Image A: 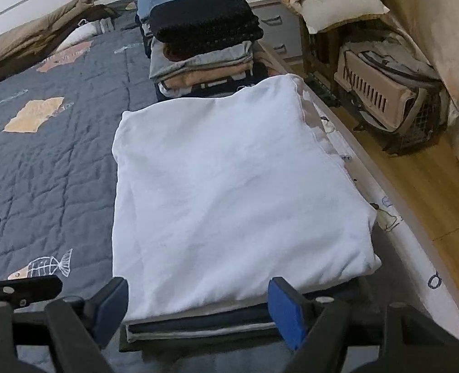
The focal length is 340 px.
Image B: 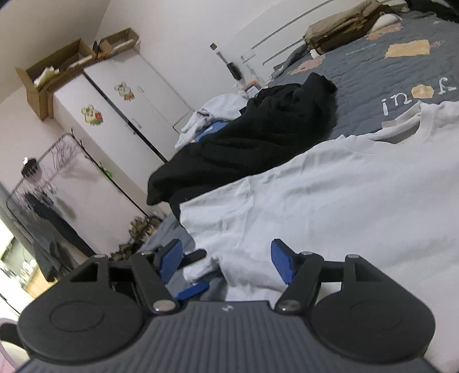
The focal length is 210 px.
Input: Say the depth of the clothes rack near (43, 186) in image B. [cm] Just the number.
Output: 154.0
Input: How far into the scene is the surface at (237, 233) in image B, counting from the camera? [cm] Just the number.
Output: 35.7
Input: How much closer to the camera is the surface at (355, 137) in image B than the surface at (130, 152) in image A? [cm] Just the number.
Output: 13.2
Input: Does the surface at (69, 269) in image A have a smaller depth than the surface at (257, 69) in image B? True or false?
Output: true
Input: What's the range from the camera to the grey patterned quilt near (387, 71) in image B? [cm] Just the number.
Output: 40.3
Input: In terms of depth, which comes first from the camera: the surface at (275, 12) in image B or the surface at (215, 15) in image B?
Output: surface at (275, 12) in image B
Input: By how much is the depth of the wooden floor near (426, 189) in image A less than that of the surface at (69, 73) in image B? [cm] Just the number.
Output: 44.8
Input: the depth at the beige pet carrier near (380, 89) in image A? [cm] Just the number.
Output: 104.2
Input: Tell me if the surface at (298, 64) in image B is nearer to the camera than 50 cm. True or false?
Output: false
